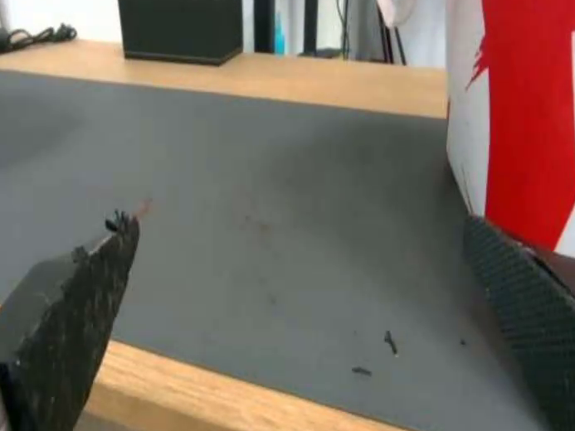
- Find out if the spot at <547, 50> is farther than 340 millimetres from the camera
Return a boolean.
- false
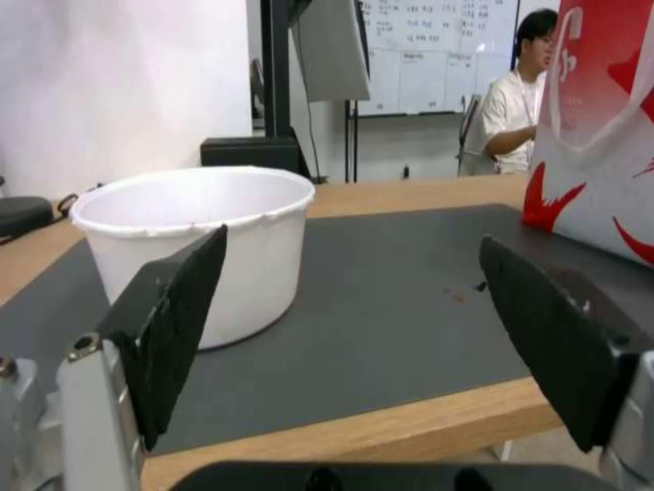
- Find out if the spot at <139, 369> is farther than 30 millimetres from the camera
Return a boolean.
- true
